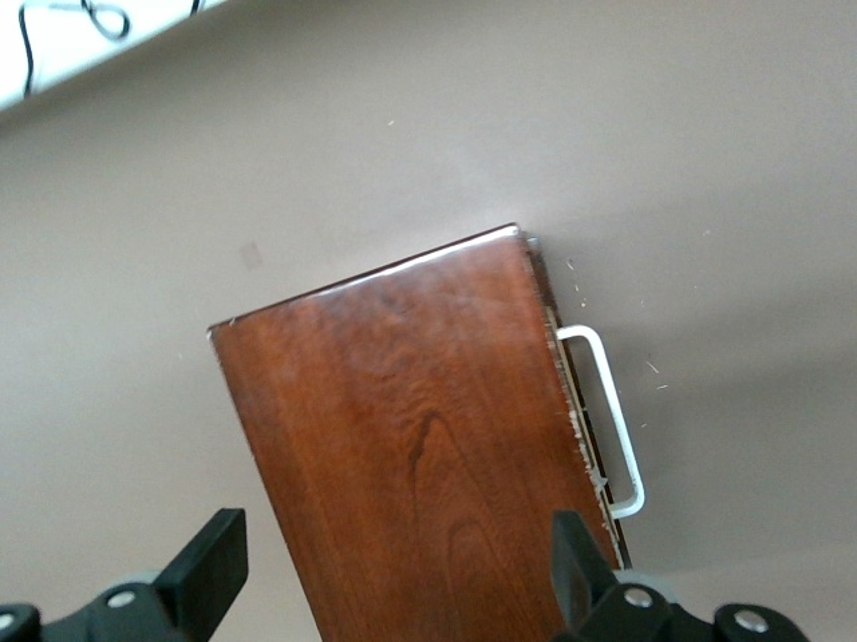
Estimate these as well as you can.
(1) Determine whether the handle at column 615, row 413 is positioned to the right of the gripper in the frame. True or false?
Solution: True
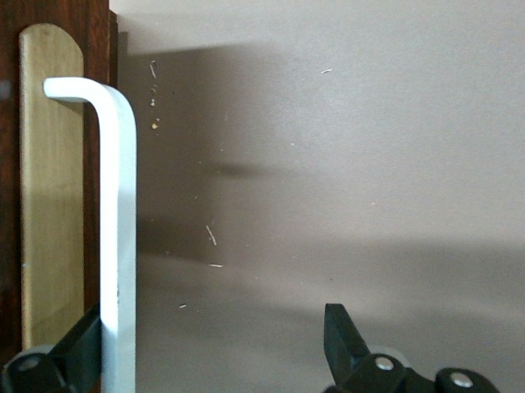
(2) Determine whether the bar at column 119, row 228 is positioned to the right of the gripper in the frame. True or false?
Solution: False
